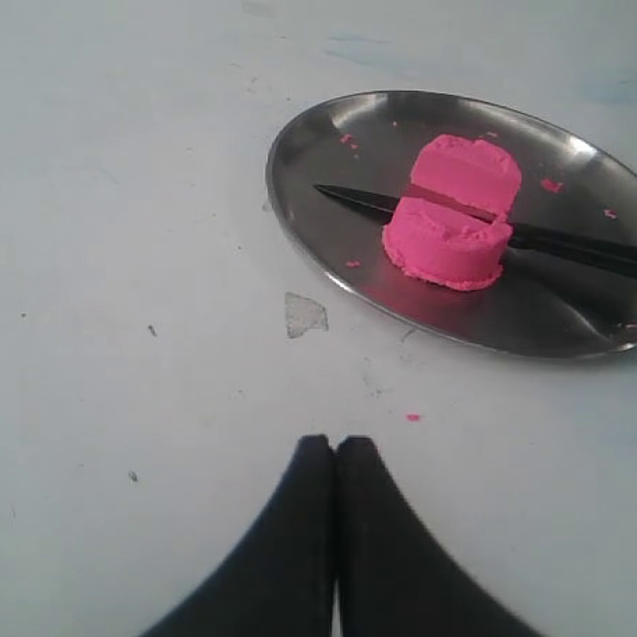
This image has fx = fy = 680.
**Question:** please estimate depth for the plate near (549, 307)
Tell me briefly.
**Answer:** The plate near (549, 307) sits 359 mm from the camera.

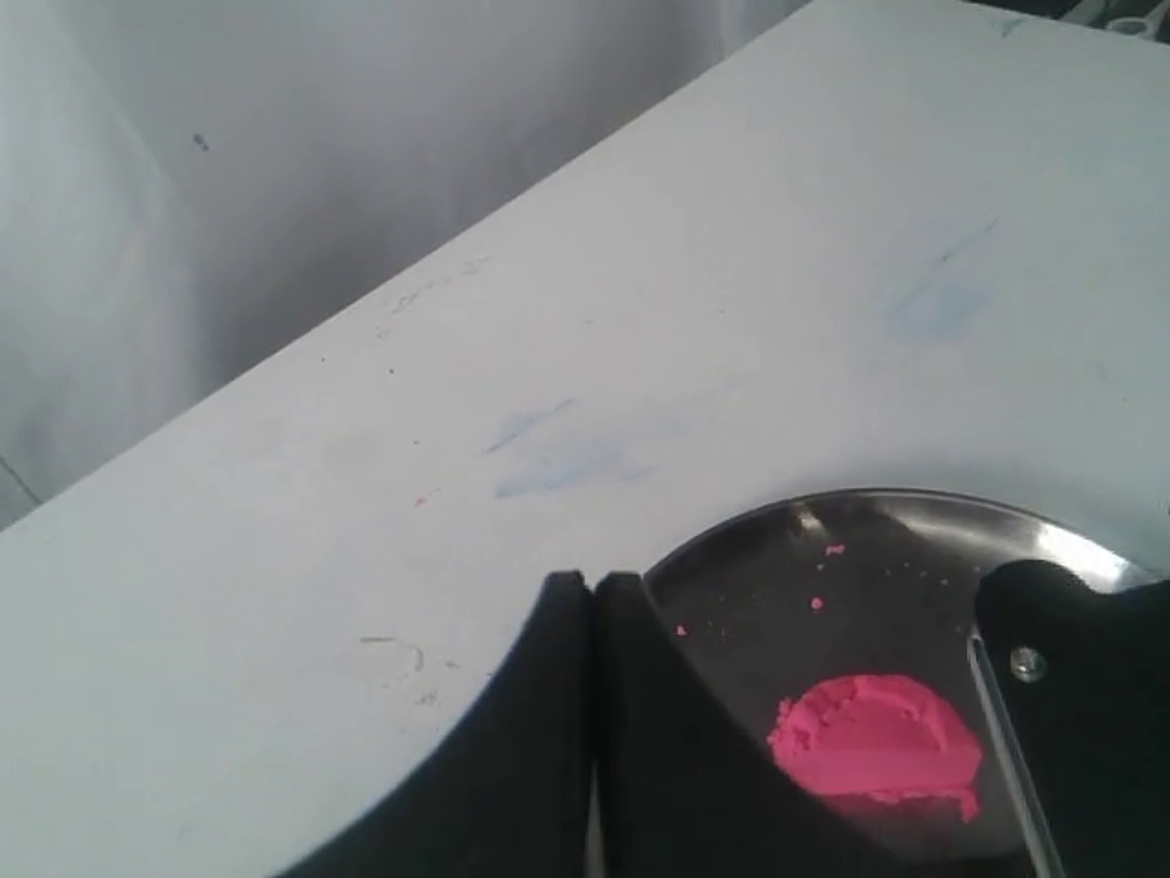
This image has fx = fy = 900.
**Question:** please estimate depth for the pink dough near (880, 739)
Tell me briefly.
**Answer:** The pink dough near (880, 739) sits 308 mm from the camera.

